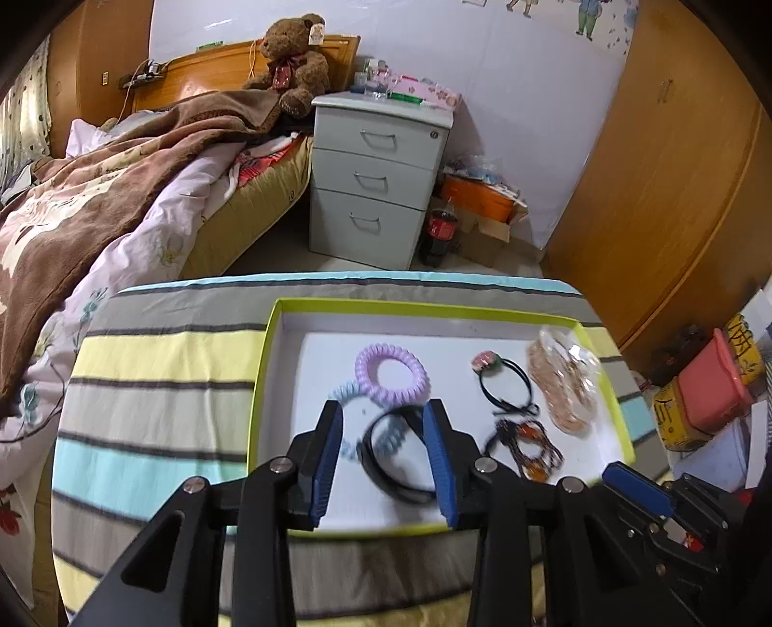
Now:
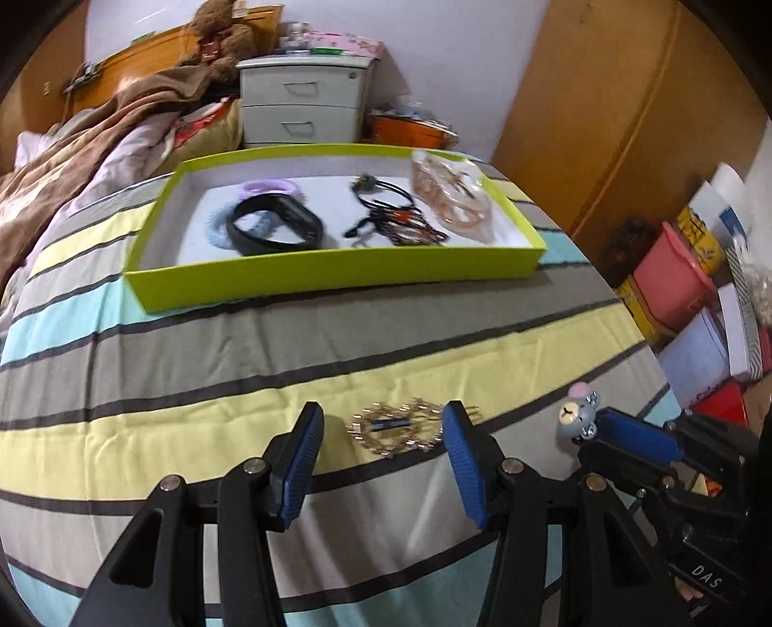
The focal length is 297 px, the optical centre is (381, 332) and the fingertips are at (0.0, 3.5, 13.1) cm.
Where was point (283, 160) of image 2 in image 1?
[402, 317]
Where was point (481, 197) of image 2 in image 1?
[594, 401]
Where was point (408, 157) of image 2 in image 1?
[531, 331]
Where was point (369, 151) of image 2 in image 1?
[490, 316]
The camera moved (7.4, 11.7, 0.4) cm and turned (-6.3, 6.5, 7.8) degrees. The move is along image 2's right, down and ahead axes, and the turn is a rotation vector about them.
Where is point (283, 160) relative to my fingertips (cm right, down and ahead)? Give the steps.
Same point in image 1: (402, 317)
Lens distortion: too large to triangulate
Depth by eye ≈ 22.4 cm
Right of the camera ≈ -8.7 cm
Down from the camera ≈ -15.4 cm
Offset = (right, down, depth) - fingertips = (-8.7, -15.4, 22.4) - (0.0, 3.5, 13.1) = (-8.7, -18.9, 9.3) cm
Between the fingers? no
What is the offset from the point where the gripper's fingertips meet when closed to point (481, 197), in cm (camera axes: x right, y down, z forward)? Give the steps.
Same point in image 1: (594, 401)
Lens distortion: too large to triangulate
Depth by eye ≈ 20.9 cm
Right of the camera ≈ 7.9 cm
Down from the camera ≈ -10.6 cm
Offset = (right, down, depth) - fingertips = (7.9, -10.6, 20.9) - (0.0, 3.5, 13.1) = (7.9, -14.1, 7.8) cm
Between the fingers? no
